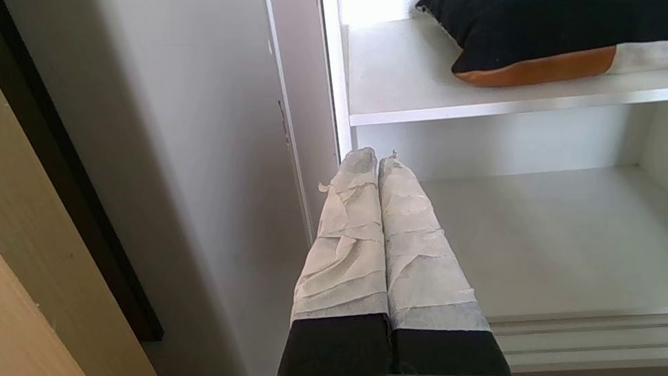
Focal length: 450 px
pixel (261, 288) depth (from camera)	55.8cm
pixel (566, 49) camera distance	60.8cm
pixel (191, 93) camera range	39.4cm
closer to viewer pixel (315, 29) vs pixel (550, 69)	pixel (315, 29)
